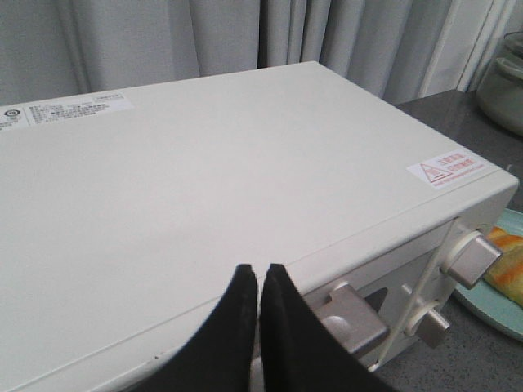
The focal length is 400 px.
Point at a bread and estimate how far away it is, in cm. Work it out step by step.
Pixel: (503, 275)
Edges: (503, 231), (503, 293)
Size in pixels = 293 − 231 = 62 px
Actual size ≈ 7.1 cm
Distance from the camera = focal length × actual size ÷ size in pixels = 400 × 7.1 ÷ 62 = 45.8 cm
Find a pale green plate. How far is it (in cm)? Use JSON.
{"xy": [502, 314], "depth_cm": 40.5}
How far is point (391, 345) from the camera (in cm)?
30.1
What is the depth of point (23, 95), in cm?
40.8
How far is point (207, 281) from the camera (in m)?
0.163
